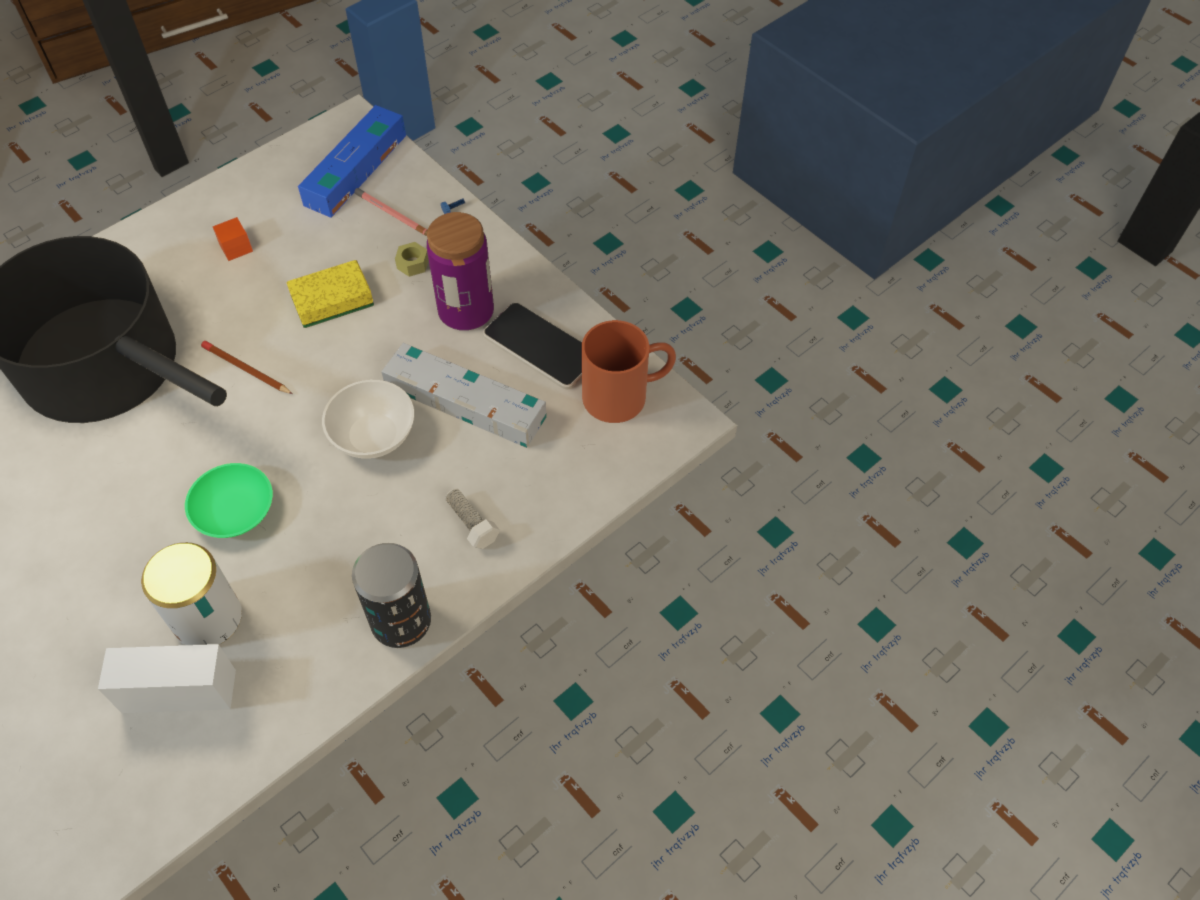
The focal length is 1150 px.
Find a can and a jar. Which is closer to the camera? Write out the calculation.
Can: at (191, 594), depth ~ 113.6 cm
Jar: at (460, 270), depth ~ 135.9 cm
Comparison: 113.6 < 135.9
Answer: can
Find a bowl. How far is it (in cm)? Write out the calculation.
Pixel: (228, 500)
Edges: (185, 500), (271, 500)
Size in the image = 271 - 185 = 86 px
True size ~ 9.5 cm
Depth = focal length * true size / size in the image = 1150 * 9.5 / 86 = 127.0 cm
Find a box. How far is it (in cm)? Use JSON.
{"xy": [352, 161], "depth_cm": 157.0}
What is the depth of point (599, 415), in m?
1.379
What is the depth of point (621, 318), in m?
2.345
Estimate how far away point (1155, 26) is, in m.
2.871
